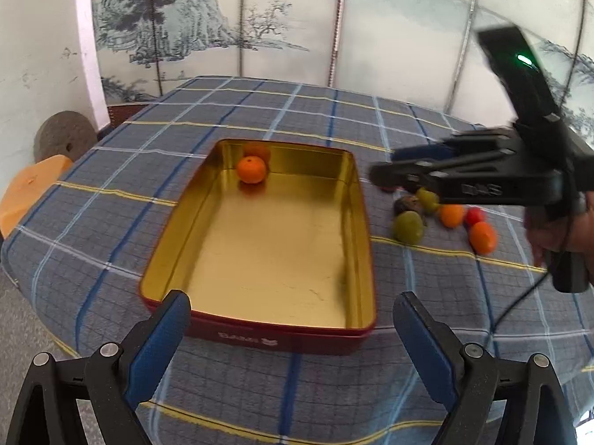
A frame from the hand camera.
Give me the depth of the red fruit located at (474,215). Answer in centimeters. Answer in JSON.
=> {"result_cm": 30}
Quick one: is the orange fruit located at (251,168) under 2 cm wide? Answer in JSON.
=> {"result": false}
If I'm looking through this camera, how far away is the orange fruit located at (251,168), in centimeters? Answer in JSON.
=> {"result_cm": 33}
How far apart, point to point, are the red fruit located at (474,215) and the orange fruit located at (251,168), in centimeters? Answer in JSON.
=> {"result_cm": 30}
